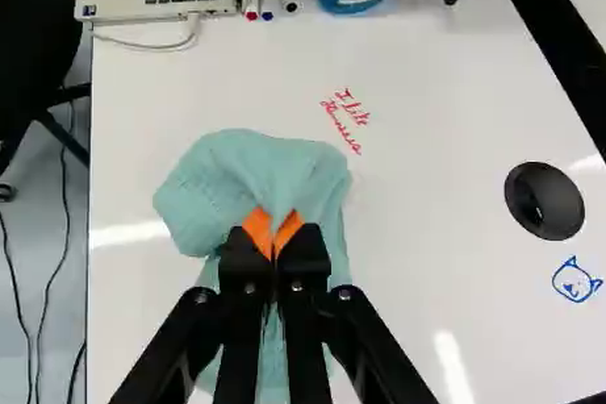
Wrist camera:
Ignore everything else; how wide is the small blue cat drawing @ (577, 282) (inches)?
roughly 1.6 inches

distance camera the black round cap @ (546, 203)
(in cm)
roughly 35.0 centimetres

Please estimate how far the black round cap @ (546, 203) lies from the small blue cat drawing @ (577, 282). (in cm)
roughly 8.4 centimetres

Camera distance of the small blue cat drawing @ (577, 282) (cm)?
roughly 32.0 centimetres

